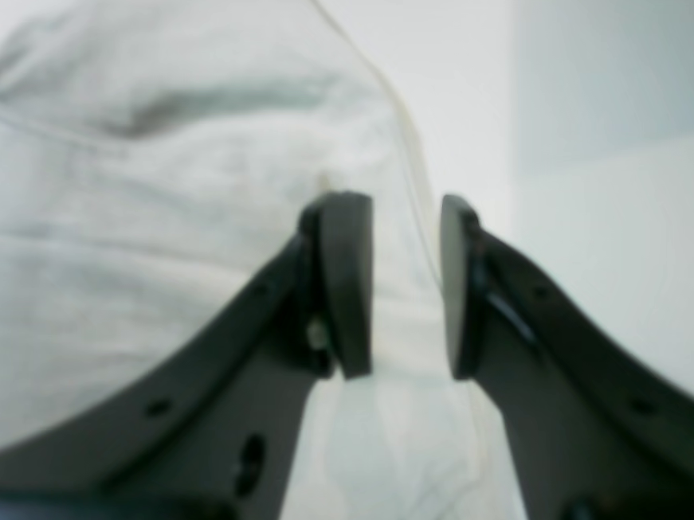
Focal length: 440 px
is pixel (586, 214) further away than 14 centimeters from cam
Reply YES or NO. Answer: YES
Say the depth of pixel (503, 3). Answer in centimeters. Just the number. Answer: 22.8
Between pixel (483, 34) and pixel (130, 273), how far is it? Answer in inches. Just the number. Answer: 8.3
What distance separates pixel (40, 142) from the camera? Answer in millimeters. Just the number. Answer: 243
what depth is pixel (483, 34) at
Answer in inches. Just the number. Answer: 8.8
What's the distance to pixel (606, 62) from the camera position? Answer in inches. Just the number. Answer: 8.2
